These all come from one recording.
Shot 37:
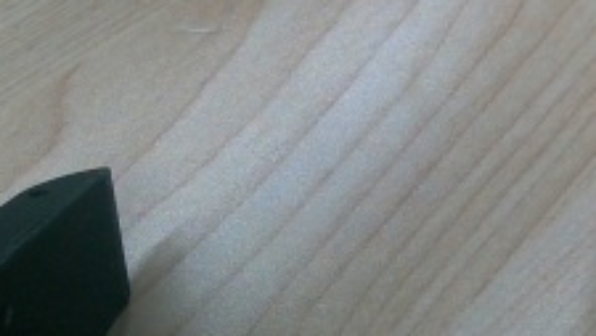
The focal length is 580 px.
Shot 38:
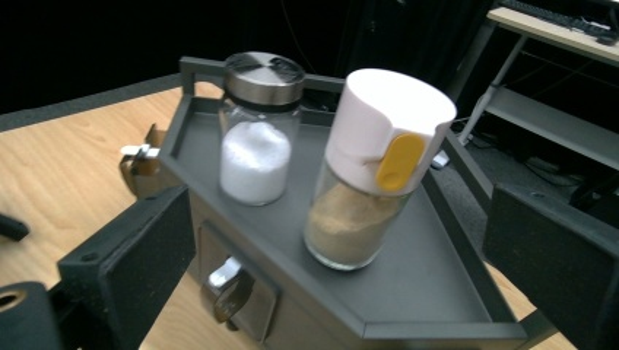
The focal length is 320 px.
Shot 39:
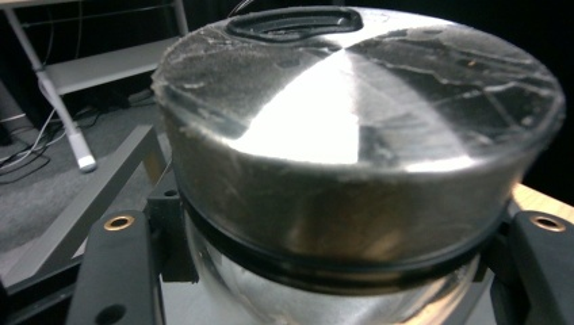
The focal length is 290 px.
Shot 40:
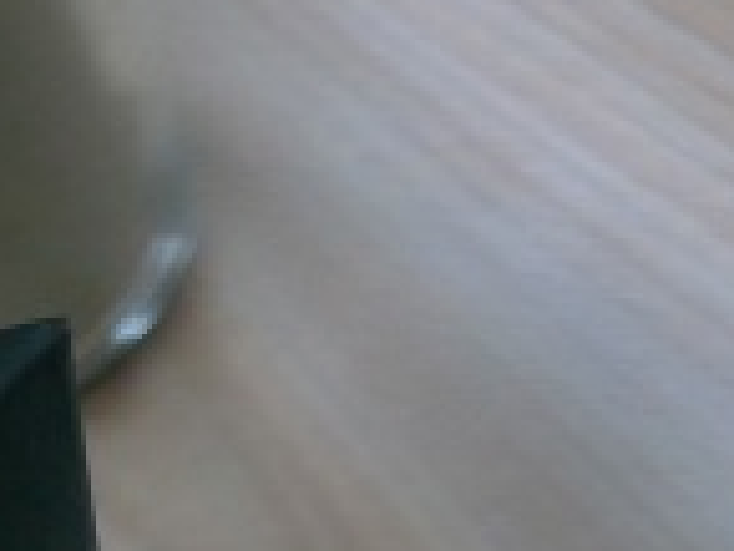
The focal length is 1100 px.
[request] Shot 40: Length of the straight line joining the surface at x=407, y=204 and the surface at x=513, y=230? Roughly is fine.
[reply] They're about 2 cm apart.
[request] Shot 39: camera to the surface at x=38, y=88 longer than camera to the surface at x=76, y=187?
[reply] Yes
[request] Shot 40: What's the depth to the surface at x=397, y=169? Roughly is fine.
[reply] The surface at x=397, y=169 sits about 19 cm away.
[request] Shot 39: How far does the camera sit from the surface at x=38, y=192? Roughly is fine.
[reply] Maybe 155 cm.
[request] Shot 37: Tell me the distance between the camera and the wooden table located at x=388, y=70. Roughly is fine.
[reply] The camera is 8 cm from the wooden table located at x=388, y=70.
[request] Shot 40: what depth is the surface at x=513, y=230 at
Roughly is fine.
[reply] About 18 cm from the camera.
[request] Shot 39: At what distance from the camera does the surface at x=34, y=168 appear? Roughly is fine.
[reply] It's 172 cm away.
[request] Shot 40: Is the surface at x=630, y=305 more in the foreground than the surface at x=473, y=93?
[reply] Yes
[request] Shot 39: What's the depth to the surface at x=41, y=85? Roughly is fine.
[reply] That's 182 cm.
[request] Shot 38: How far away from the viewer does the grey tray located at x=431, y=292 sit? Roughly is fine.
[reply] 23 cm or so.
